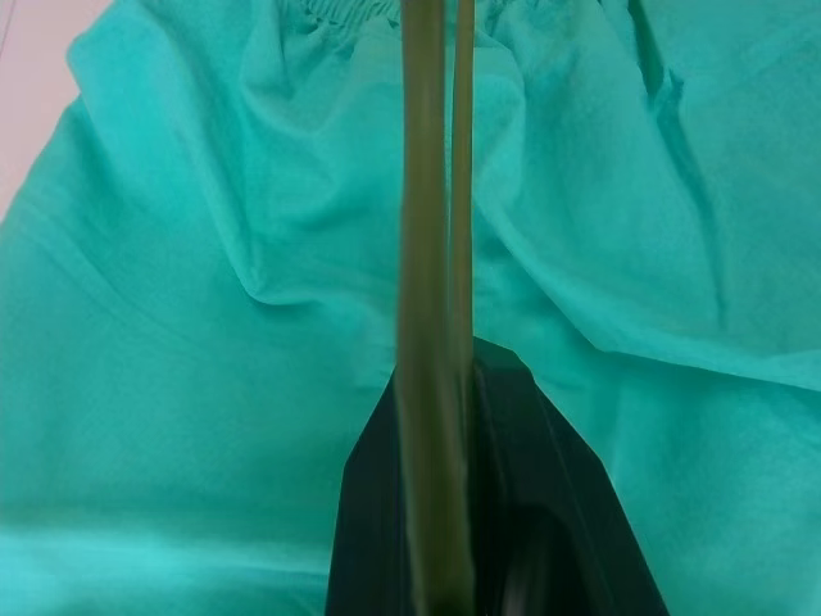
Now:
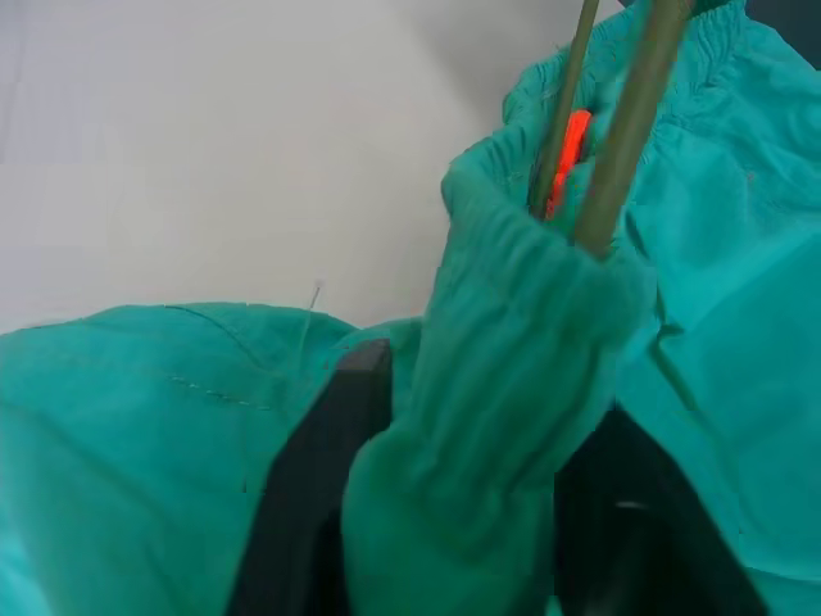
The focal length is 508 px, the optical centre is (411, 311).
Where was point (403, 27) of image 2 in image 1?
out of view
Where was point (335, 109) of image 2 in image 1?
out of view
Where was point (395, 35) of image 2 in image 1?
out of view
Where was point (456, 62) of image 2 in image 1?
out of view
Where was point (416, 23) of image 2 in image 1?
out of view
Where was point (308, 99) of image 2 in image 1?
out of view
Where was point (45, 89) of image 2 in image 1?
out of view
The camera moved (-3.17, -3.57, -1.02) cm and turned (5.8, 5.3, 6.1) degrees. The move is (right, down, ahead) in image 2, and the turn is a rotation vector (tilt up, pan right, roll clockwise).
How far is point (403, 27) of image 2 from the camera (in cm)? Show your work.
Match in image 1: out of view, so can't triangulate
Depth ≈ 30.1 cm
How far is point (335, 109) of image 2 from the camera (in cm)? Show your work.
Match in image 1: out of view, so can't triangulate
Depth ≈ 27.5 cm
